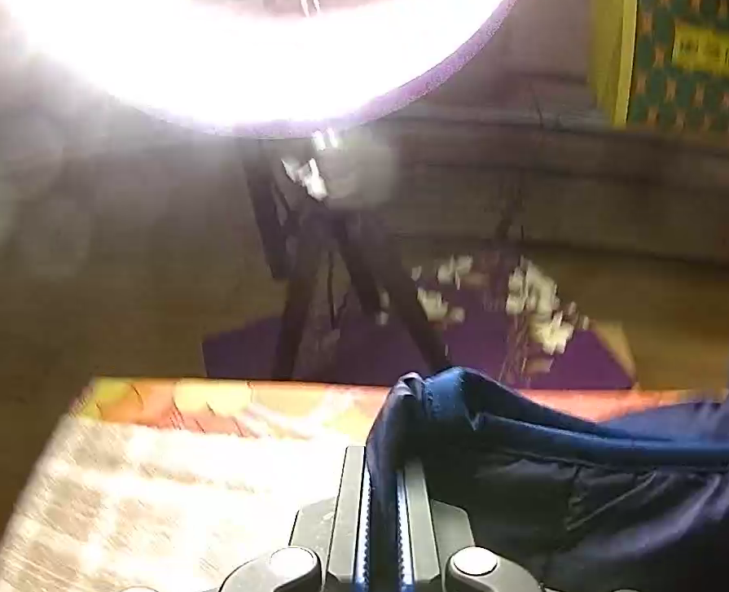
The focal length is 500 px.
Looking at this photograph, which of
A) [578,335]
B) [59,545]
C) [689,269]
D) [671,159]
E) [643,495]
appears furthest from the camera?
[689,269]

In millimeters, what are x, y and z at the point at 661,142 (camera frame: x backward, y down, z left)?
(-508, -194, -354)

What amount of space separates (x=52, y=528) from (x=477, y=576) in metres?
0.220

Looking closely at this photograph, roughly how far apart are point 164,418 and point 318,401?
0.082m

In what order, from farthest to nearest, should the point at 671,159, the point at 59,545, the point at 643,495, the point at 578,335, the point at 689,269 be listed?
the point at 689,269, the point at 671,159, the point at 578,335, the point at 59,545, the point at 643,495

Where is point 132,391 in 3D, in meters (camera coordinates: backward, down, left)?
(-0.256, 0.051, 0.130)

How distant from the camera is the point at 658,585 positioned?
11.6cm

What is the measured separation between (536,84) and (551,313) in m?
0.368

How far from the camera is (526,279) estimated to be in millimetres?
457

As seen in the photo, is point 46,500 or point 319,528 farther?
point 46,500

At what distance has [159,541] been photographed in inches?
7.04

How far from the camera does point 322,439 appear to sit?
206 millimetres

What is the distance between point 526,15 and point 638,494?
0.611m

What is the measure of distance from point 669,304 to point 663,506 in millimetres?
635

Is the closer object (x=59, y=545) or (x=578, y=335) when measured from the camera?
(x=59, y=545)

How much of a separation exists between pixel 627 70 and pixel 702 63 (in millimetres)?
96

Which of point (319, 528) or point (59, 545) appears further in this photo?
point (59, 545)

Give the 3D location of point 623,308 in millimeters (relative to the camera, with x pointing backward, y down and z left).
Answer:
(-645, 11, -367)

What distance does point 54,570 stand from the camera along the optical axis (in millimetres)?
172

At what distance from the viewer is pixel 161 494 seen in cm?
19.7

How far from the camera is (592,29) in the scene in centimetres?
52.6

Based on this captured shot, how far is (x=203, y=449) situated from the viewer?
0.212 metres

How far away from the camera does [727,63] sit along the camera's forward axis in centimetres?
41.8
